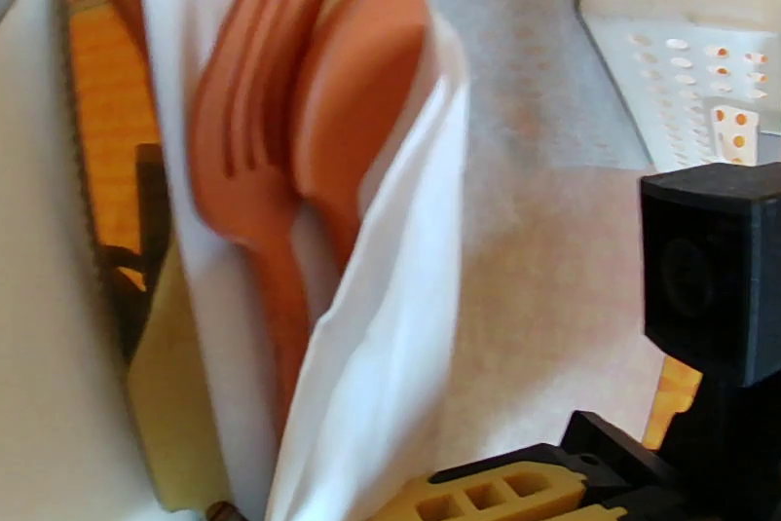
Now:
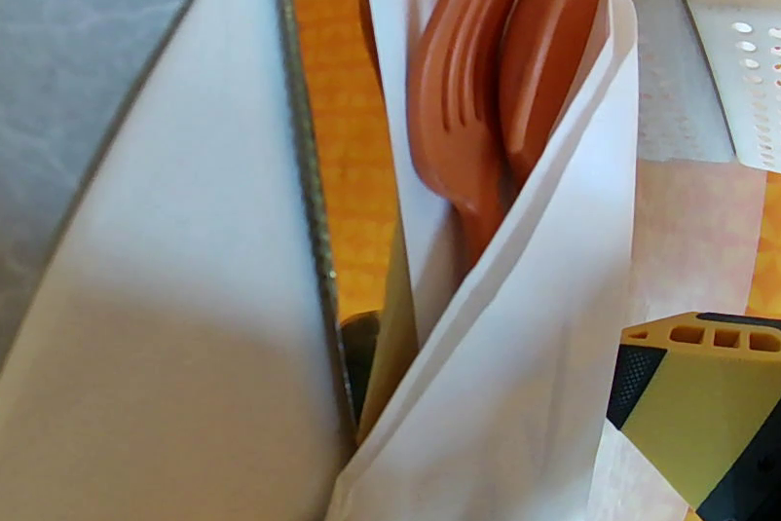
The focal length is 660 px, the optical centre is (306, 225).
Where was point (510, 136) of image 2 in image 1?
[299, 178]
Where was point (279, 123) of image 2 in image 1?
[49, 173]
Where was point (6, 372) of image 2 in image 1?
out of view
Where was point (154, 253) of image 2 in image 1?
out of view
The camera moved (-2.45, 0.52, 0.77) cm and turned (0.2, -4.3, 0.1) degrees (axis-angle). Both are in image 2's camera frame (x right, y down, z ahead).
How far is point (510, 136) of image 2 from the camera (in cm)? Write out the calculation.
In image 1: (299, 178)
Lens distortion: too large to triangulate
Estimated depth ≈ 9.2 cm
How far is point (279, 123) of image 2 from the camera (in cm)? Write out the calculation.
In image 1: (49, 173)
Lens distortion: too large to triangulate
Estimated depth ≈ 7.6 cm
